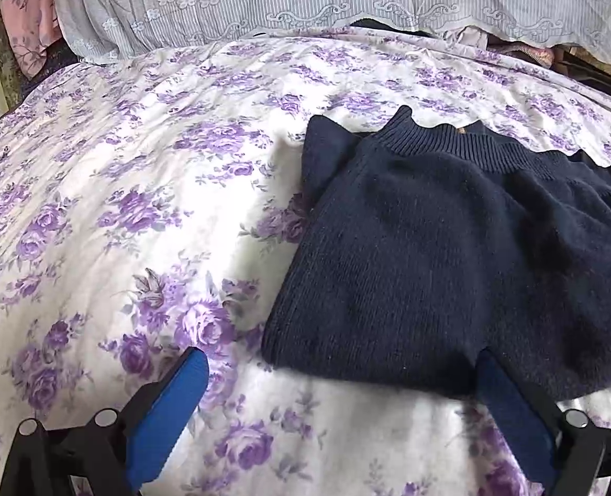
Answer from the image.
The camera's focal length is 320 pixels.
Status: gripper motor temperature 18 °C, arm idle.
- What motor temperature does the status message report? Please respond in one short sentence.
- The reported gripper motor temperature is 18 °C.
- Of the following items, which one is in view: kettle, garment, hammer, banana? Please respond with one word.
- Garment
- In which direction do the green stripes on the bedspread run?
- No green stripes; it has purple flowers.
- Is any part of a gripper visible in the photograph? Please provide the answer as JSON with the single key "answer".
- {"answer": "yes"}
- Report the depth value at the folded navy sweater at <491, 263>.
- The depth of the folded navy sweater at <491, 263> is 5.7 in.
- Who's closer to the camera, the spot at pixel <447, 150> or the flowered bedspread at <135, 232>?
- The nearer to the camera, of the spot at pixel <447, 150> and the flowered bedspread at <135, 232>, is the flowered bedspread at <135, 232>.
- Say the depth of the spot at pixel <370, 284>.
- The distance from the camera to the spot at pixel <370, 284> is 5.6 in.
